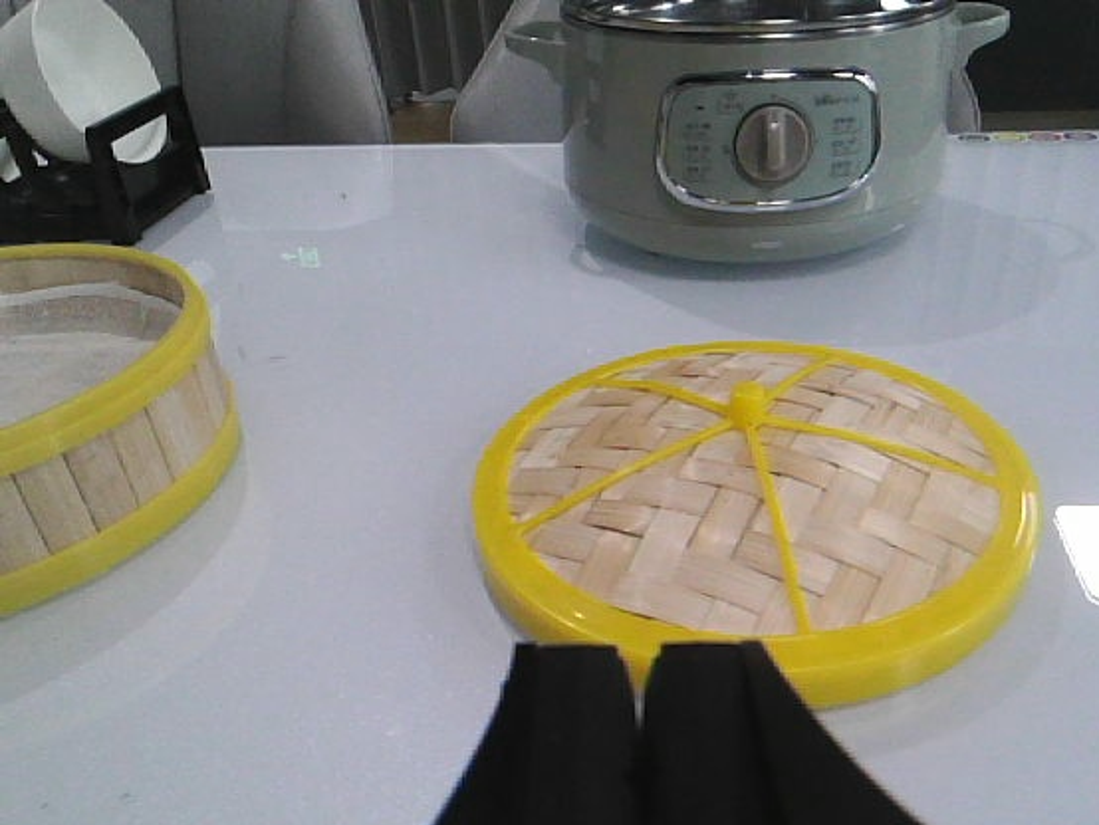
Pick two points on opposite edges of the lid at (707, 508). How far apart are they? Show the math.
Actual size ≈ 21.1 cm
Opposite edges: (476, 470), (1030, 562)
Apparent size = √((1030 - 476)² + (562 - 470)²) = 562 px
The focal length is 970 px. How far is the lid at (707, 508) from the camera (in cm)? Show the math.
Distance = focal length × actual size / apparent size = 970 × 21.1 / 562 = 36.4 cm
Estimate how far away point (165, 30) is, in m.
1.053
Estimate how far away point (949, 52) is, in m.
0.565
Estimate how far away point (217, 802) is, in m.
0.291
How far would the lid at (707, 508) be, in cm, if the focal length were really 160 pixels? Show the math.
Distance = focal length × actual size / apparent size = 160 × 21.1 / 562 = 6.0 cm
